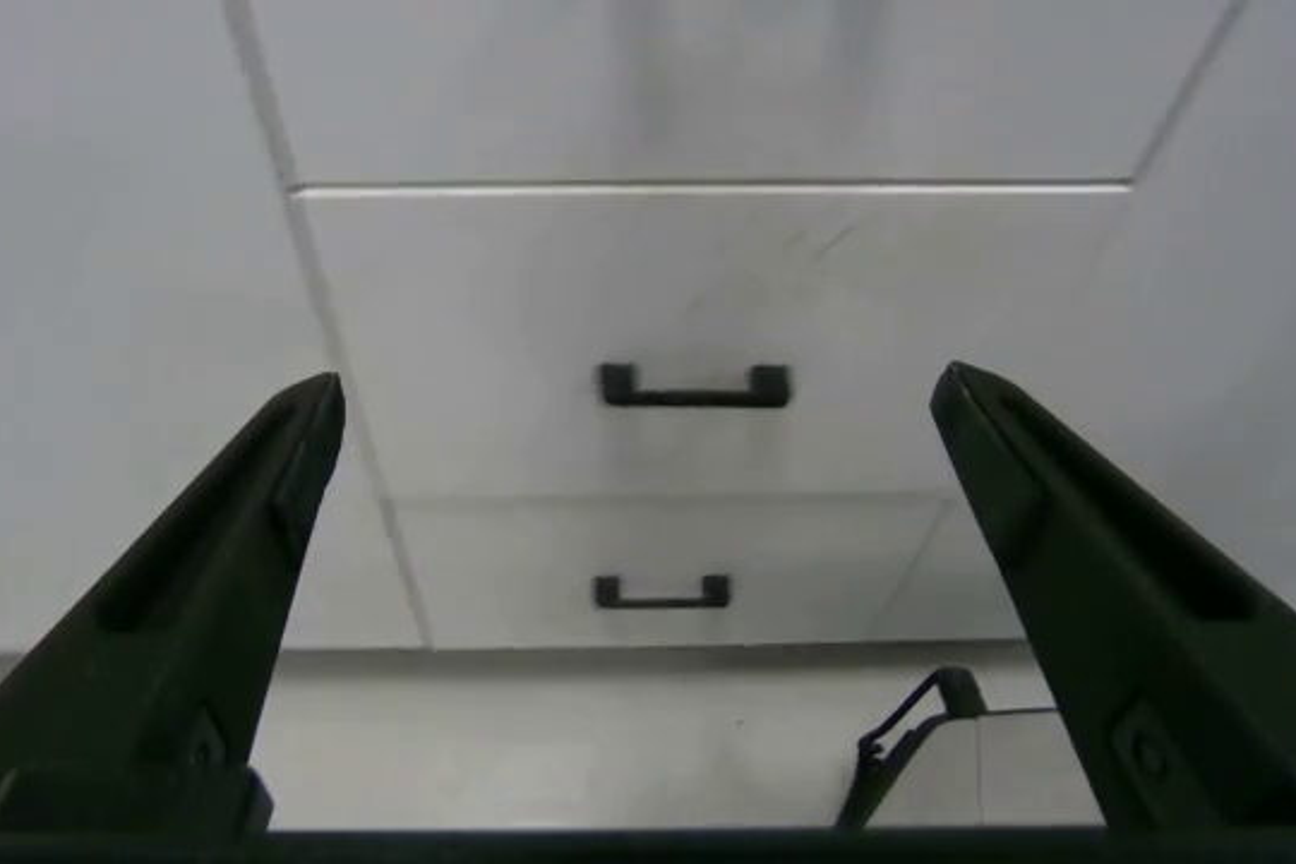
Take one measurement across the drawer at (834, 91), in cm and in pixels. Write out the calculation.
Real span ≈ 35.4 cm
Edges: (274, 91), (1177, 91)
Apparent span = 1177 - 274 = 903 px
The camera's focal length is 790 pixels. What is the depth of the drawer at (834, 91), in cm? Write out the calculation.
Distance = focal length · real span / apparent span = 790 · 35.4 / 903 = 31.0 cm
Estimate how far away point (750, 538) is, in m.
0.512
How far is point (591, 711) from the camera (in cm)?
65.5
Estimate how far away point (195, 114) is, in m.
0.304
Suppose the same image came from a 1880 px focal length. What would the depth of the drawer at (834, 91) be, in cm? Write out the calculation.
Distance = focal length · real span / apparent span = 1880 · 35.4 / 903 = 73.7 cm
